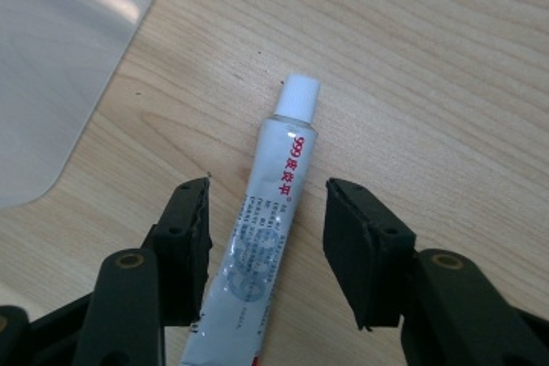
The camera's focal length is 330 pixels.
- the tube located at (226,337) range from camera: 13.5 cm
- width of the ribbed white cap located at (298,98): 1.4 cm
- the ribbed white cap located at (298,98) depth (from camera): 12.2 cm
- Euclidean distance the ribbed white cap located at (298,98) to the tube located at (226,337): 9.9 cm
